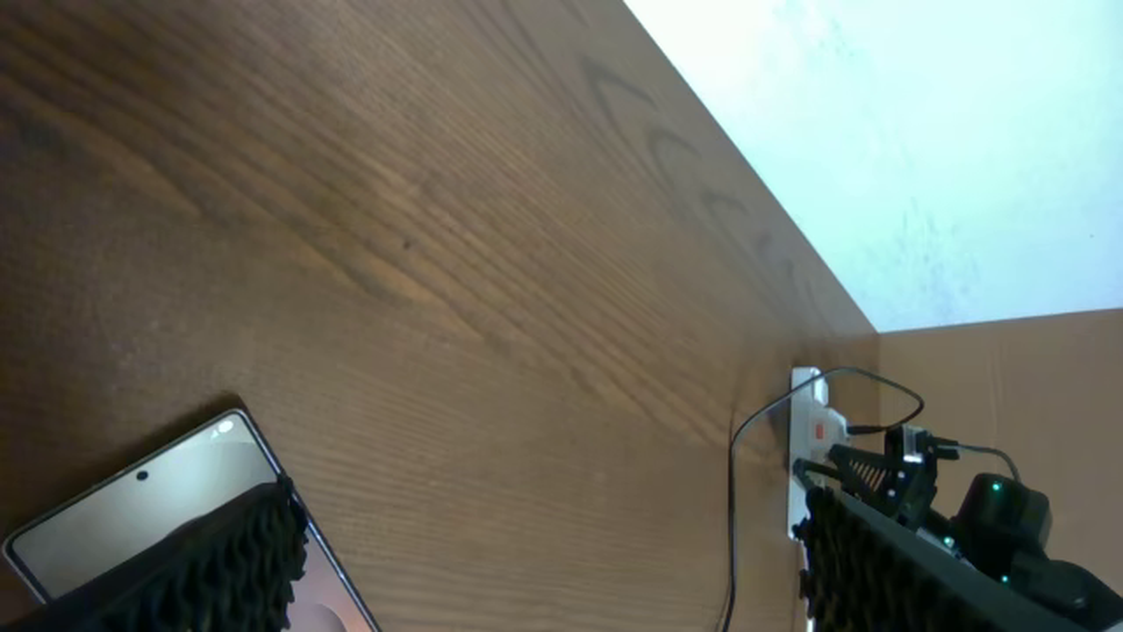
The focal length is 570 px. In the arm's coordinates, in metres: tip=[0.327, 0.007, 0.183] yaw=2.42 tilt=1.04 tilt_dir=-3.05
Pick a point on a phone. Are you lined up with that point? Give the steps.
Phone: at (197, 474)
Where the gripper would land if lowered straight down: (183, 475)
Offset right in the image ≈ 0.005 m
Offset up in the image ≈ 0.000 m
Image right, in the arm's axes = (cos(yaw), sin(yaw)) = (cos(2.42), sin(2.42)) = (-0.751, 0.661)
Image up, in the arm's axes = (-sin(yaw), cos(yaw)) = (-0.661, -0.751)
Move = offset right * image right + offset up * image up = 0.005 * (-0.751, 0.661) + 0.000 * (-0.661, -0.751) = (-0.004, 0.003) m
Target = tip + move = (0.327, 0.007) + (-0.004, 0.003) = (0.323, 0.010) m
Distance to move = sqrt((-0.004)^2 + 0.003^2) = 0.005 m
Lined up (within 0.02 m)? 0.005 < 0.02, so yes
